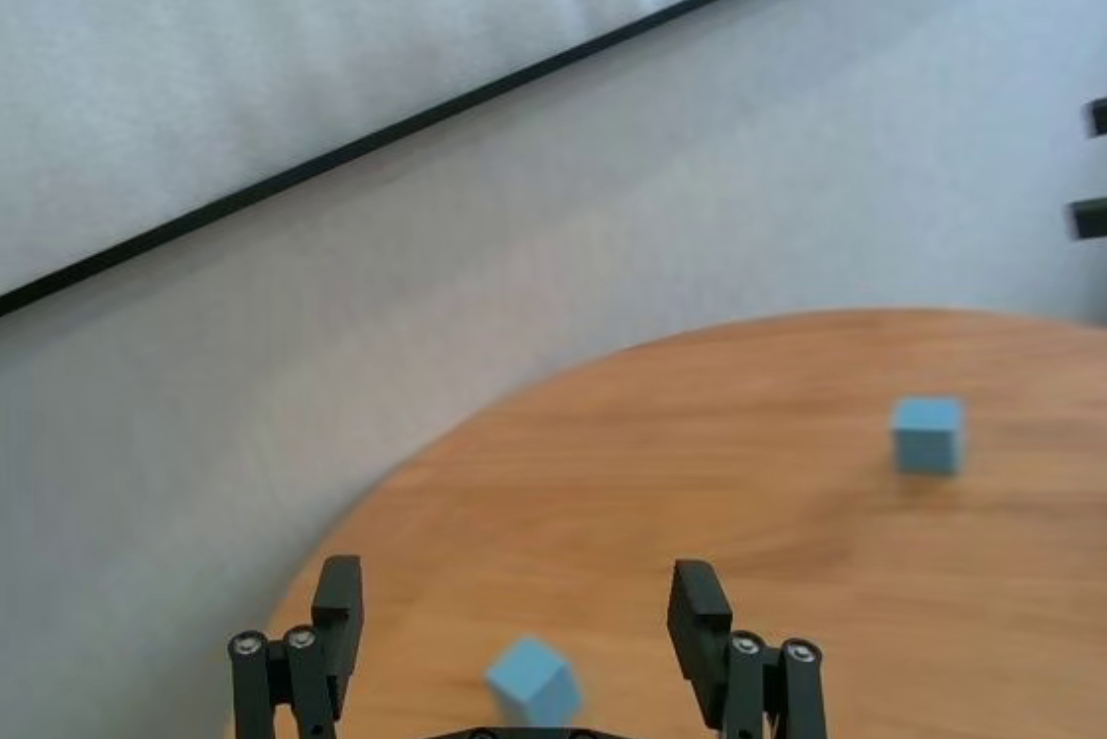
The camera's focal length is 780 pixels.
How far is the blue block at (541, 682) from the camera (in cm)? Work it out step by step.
Real size ≈ 3.6 cm
Opposite edges: (500, 703), (570, 668)
Apparent size = √((570 − 500)² + (703 − 668)²) = 78 px
Distance = focal length × real size / apparent size = 780 × 3.6 / 78 = 36.0 cm
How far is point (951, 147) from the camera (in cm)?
99.3
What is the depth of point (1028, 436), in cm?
42.4
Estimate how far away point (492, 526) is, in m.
0.518
